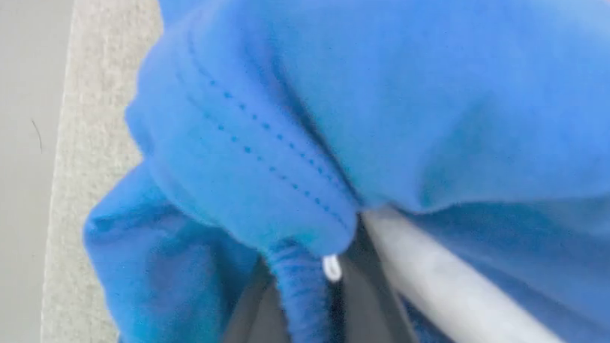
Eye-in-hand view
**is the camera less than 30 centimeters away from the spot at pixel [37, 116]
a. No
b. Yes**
a

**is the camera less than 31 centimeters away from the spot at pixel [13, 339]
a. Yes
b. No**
b

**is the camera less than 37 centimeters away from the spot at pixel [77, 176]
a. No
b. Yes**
b

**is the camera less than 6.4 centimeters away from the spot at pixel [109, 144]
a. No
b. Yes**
a

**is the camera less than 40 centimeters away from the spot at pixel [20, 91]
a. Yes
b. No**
b

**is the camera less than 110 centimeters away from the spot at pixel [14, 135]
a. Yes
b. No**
a

